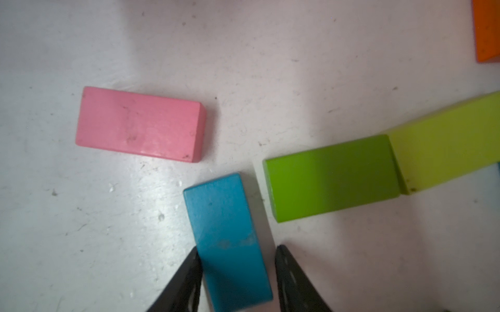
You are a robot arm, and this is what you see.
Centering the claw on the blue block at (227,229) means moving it 0.8 cm left and 2.1 cm up.
